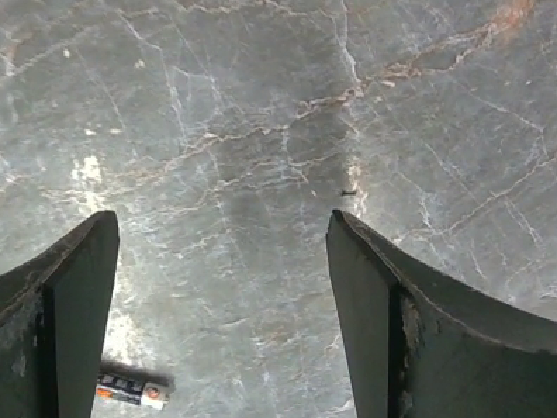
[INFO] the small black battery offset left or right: 1.3 inches left
